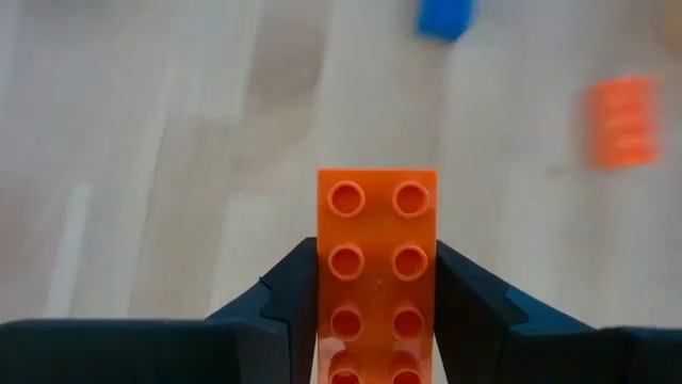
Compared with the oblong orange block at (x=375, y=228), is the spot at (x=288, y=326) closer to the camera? yes
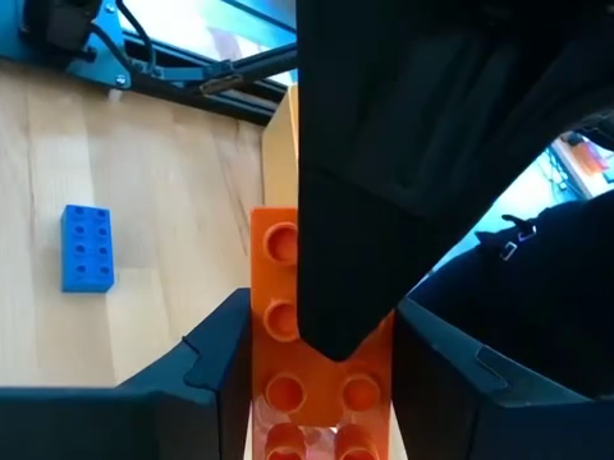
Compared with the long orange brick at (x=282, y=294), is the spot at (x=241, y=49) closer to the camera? no
